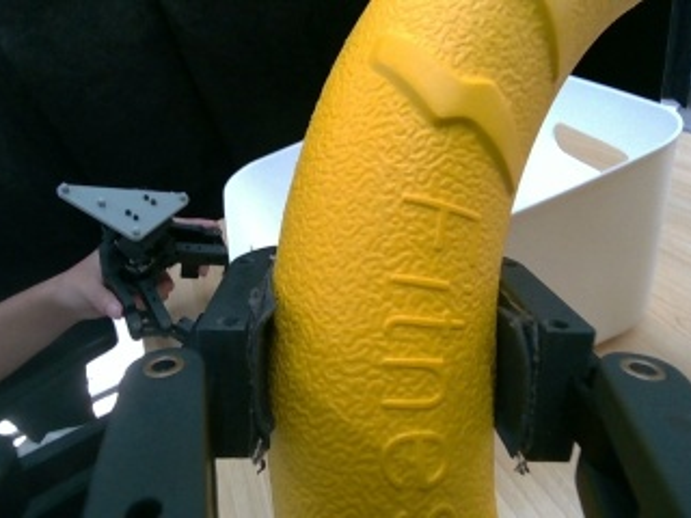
(1) Depth reading at point (577, 411)?
Solution: 73 mm
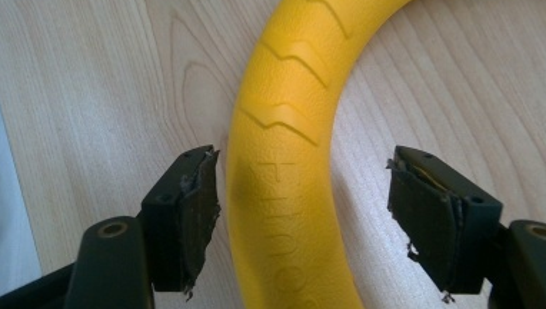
(2) Depth reading at point (57, 303)?
Solution: 60 mm
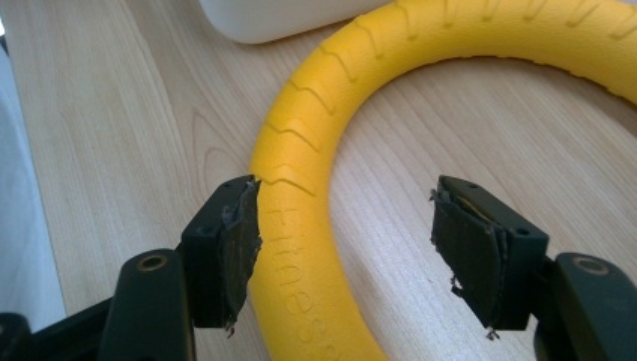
(3) Depth reading at point (134, 172)?
Solution: 194 mm
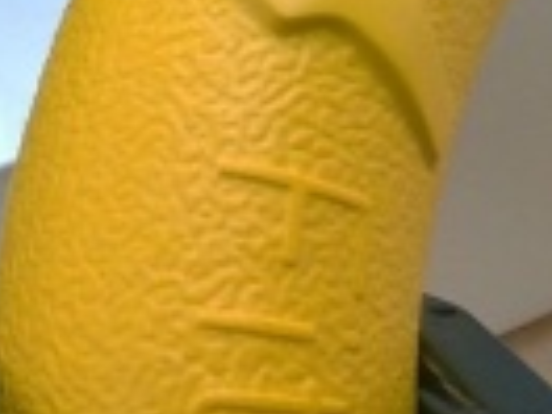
(4) Depth reading at the yellow curved tube at (223, 319)?
Solution: 72 mm
